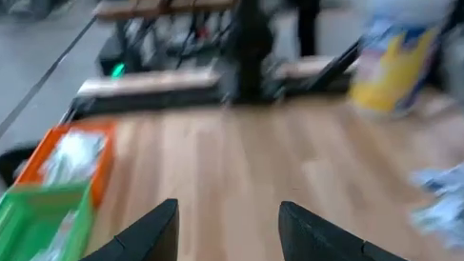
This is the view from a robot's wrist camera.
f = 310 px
Operator: What's the planar correction from the current tool axis to the green basket near (19, 229)? A rough figure will do.
Robot: Left: 0.25 meters, down: 0.16 meters.
Operator: The orange basket near (104, 126) sits on which side of the fingers, left or right?
Robot: Left.
Operator: Give me the range from the camera to the green basket near (19, 229). A rough figure will do.
Robot: 0.40 meters.
